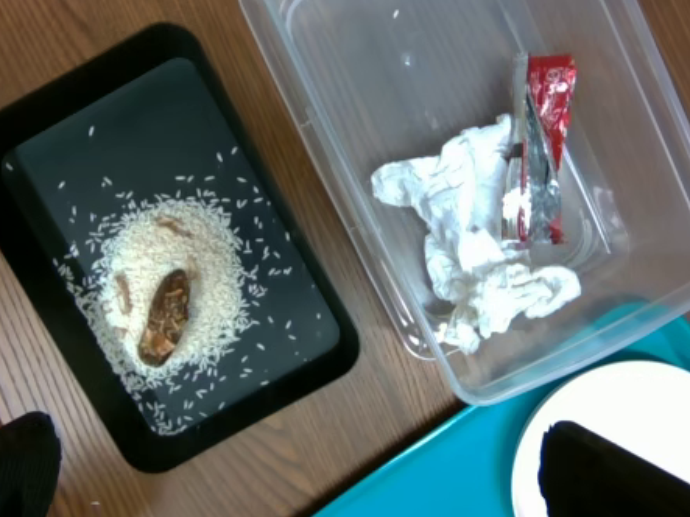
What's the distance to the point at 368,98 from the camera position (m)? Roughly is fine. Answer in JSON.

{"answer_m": 0.38}

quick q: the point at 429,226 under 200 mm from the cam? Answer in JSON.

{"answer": false}

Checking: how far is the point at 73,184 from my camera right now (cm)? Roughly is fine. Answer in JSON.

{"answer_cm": 36}

